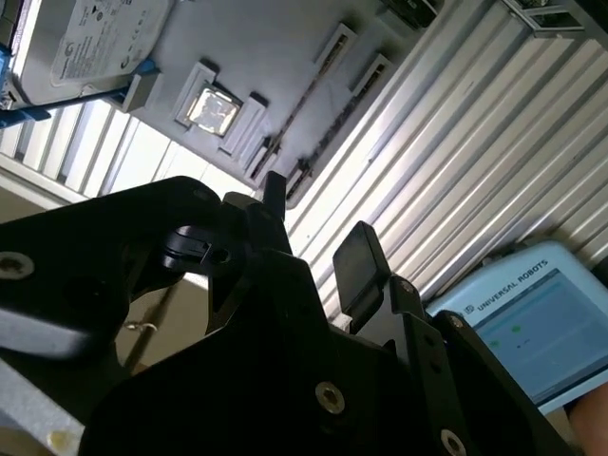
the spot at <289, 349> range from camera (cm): 7
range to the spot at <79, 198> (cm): 37
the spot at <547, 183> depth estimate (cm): 36
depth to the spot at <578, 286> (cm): 37
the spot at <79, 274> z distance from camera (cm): 7
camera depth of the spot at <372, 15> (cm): 29
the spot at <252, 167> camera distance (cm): 33
